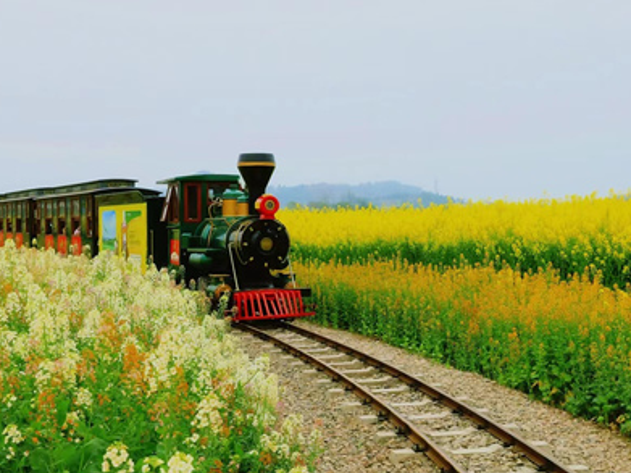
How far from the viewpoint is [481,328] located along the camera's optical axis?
41.6 ft

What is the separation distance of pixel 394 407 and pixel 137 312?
3286mm

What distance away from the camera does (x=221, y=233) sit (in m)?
17.4

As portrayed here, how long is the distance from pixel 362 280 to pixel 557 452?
9.48 metres

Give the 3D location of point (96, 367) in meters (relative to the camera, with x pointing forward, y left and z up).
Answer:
(6.72, 1.82, -1.09)

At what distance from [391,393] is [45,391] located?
18.8 ft

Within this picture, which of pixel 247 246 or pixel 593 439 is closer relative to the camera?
pixel 593 439

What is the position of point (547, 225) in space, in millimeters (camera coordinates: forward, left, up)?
(16784, -5036, 248)

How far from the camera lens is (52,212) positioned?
27.0 metres

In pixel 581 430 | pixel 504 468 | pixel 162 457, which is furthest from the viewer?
pixel 581 430

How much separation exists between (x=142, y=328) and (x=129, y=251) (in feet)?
38.1

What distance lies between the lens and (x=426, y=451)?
791 cm

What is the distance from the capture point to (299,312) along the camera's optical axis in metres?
17.1

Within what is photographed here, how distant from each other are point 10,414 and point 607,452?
5.78 metres

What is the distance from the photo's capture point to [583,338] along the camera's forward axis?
1008 centimetres

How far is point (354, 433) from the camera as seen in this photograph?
890 cm

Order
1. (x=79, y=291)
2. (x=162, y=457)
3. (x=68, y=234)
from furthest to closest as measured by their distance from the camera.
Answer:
(x=68, y=234), (x=79, y=291), (x=162, y=457)

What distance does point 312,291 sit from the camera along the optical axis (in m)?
19.1

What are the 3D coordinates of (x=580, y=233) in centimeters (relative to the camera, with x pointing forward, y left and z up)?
(1539, -528, 7)

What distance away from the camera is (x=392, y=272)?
685 inches

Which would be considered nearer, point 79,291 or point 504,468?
point 504,468

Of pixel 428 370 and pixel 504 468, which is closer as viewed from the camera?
pixel 504 468

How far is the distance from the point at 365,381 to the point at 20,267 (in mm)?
5639
